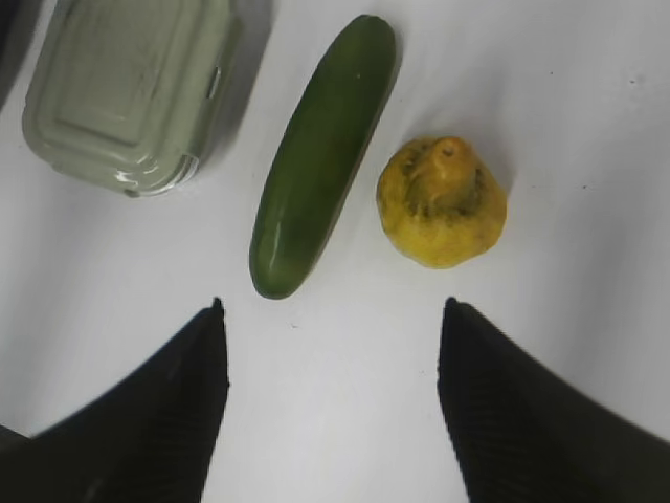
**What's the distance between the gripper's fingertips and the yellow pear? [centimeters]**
13.9 cm.

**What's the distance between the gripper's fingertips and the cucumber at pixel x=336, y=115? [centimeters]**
18.8 cm.

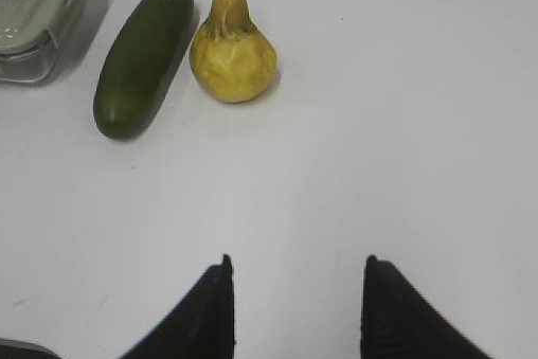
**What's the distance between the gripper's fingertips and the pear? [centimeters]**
30.7 cm.

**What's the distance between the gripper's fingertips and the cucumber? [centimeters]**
35.3 cm.

